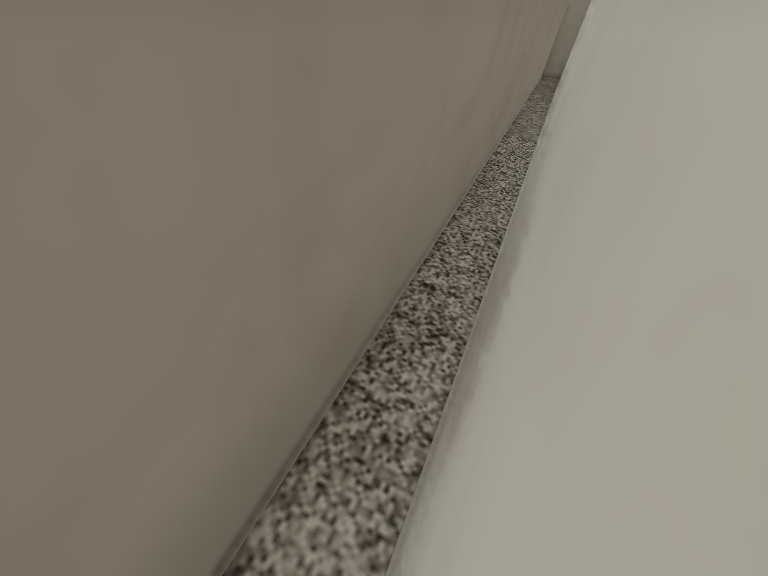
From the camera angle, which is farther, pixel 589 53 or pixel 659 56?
pixel 589 53

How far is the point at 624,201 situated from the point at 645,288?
64mm

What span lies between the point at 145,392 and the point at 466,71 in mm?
958

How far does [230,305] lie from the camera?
0.359 metres

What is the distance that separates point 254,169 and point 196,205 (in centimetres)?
6.7

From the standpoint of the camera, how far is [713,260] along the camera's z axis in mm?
75

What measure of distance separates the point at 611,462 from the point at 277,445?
629 millimetres

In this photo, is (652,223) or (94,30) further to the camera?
(94,30)

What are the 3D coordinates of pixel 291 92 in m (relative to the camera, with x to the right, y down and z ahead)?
(-0.082, -0.172, 0.329)

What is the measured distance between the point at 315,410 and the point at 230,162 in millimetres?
584

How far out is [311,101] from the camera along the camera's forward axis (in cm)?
36.2

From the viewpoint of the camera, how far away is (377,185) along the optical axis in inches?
24.41

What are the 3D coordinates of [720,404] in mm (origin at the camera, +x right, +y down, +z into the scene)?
(53, 18, 59)

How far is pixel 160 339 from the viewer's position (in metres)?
0.290

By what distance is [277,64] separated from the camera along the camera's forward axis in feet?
0.985

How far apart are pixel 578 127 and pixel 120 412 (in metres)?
0.520

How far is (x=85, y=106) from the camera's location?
0.609 feet

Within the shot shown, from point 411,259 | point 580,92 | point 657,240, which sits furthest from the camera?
point 411,259

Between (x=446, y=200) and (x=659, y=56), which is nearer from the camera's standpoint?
(x=659, y=56)

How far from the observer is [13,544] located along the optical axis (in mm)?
236

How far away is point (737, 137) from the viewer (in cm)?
8.4

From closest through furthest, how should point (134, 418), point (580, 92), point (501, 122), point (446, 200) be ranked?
1. point (134, 418)
2. point (580, 92)
3. point (446, 200)
4. point (501, 122)

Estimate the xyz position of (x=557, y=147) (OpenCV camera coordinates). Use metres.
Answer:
(0.292, -0.236, 0.628)
